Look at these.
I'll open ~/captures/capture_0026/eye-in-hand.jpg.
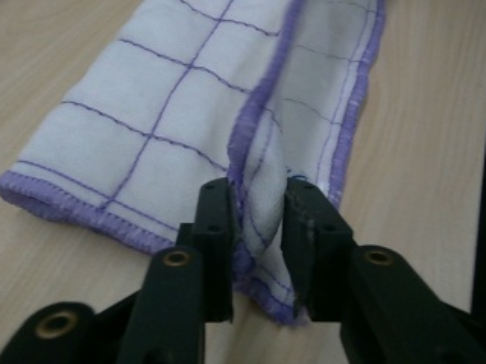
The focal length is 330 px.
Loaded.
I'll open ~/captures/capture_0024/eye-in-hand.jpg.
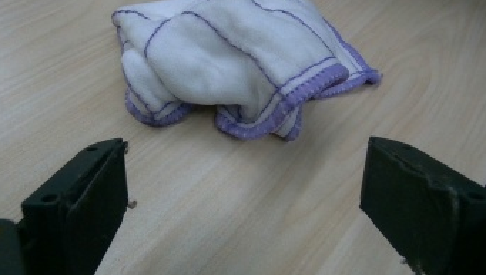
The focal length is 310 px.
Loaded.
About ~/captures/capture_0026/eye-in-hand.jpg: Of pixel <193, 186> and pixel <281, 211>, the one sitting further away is pixel <193, 186>.
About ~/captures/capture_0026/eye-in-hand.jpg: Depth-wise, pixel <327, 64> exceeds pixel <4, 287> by 5.7 centimeters.
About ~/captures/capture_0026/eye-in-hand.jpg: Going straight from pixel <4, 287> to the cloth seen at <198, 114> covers 10.5 centimeters.
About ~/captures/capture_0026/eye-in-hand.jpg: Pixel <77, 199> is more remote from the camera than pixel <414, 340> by 7.9 centimeters.
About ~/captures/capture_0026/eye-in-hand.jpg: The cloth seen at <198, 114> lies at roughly 15.7 centimeters from the camera.
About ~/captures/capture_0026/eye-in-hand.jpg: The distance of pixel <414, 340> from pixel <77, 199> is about 12.1 centimeters.
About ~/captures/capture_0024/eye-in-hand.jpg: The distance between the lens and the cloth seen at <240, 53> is 14.0 centimeters.
